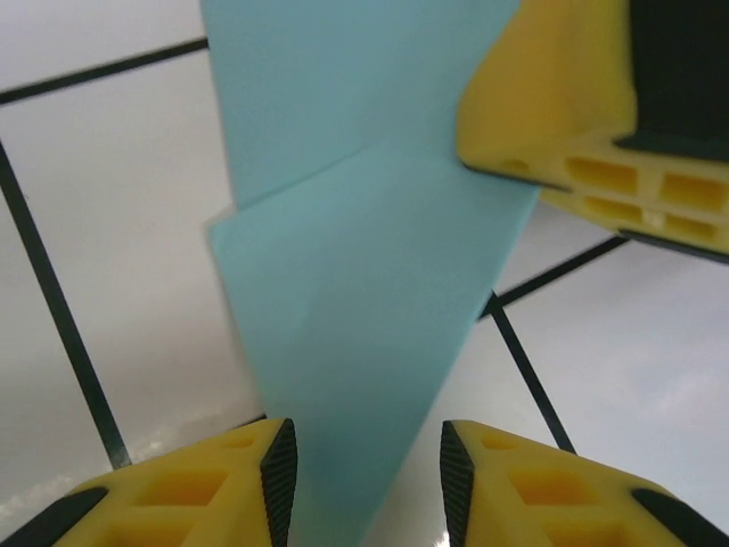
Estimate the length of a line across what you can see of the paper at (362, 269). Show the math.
Physical size ≈ 7.6 cm
Endpoints: (221, 275), (503, 265)
Size in the image = √((503 - 221)² + (275 - 265)²) = 282 px
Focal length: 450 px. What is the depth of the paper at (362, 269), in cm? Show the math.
Distance from the camera = focal length × physical size / size in the image = 450 × 7.6 / 282 = 12.1 cm
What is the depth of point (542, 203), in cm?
13.6
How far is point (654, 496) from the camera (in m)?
0.062
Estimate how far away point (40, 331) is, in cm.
10.3
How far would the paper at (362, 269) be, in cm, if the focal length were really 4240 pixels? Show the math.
Distance from the camera = focal length × physical size / size in the image = 4240 × 7.6 / 282 = 114.3 cm
